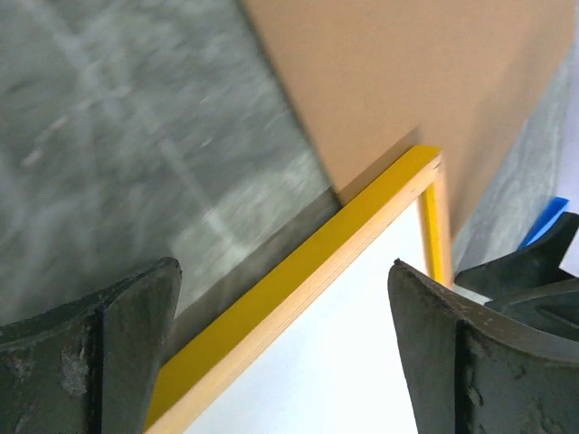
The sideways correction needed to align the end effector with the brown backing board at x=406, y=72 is 7 cm to the right.
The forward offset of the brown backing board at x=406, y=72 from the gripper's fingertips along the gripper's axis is 13 cm.
